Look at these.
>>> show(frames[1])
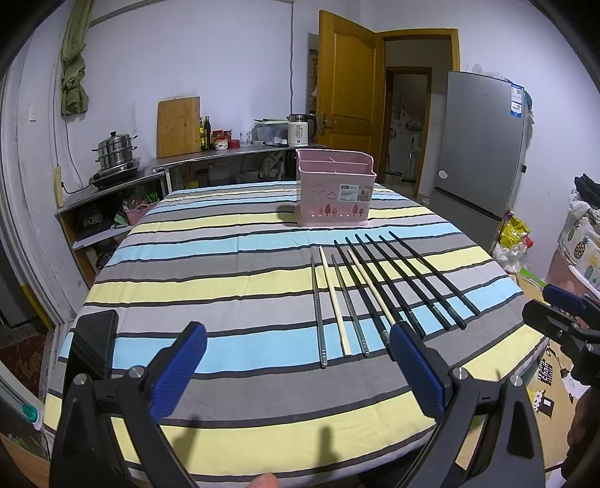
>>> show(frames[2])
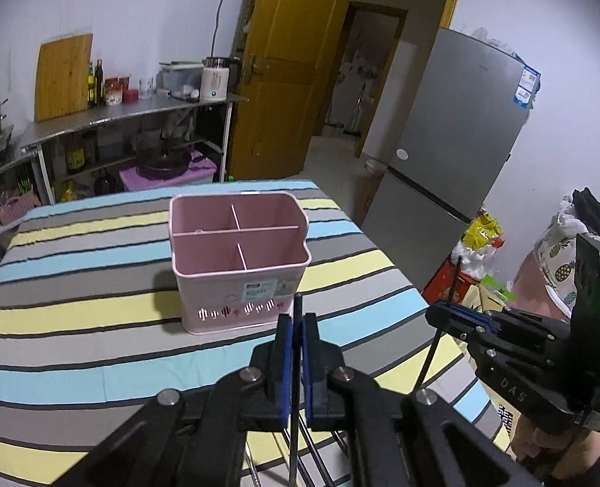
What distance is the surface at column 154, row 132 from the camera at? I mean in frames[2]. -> Approximately 1.30 m.
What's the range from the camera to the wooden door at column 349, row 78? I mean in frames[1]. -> 1.48 m.
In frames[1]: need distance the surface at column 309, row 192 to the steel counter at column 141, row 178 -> About 1.08 m, straight-line.
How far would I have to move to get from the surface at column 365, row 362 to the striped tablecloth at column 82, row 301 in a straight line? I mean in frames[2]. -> About 0.40 m apart.
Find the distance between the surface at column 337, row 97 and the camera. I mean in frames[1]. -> It's 1.53 m away.
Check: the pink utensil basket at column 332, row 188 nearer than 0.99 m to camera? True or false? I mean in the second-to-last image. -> True.
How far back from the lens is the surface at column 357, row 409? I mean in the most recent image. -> Maybe 0.06 m.
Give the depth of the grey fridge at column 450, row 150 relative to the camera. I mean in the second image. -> Roughly 0.97 m from the viewpoint.
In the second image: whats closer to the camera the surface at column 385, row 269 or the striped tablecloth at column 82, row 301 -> The striped tablecloth at column 82, row 301 is nearer.
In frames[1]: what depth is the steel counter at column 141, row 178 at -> That's 0.99 m.
